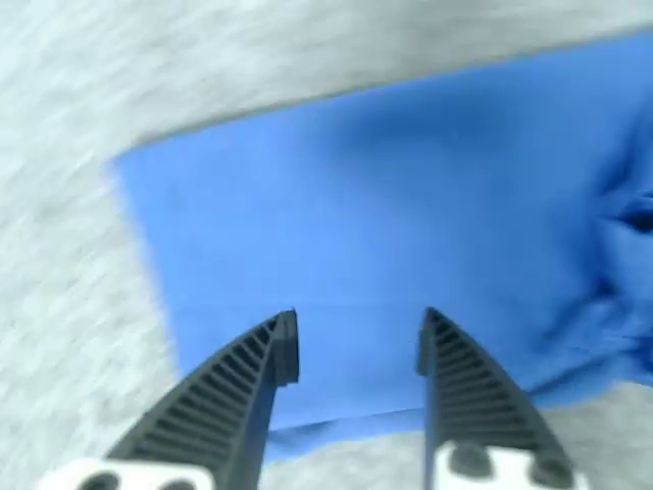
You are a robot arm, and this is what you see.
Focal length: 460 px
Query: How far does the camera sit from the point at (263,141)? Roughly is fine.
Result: 21cm
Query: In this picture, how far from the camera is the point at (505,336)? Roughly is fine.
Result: 21cm
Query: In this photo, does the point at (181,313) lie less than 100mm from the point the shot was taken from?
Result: no
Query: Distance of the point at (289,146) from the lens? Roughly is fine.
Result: 21cm
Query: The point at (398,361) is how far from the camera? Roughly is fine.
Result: 21cm
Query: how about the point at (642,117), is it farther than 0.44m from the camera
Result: no
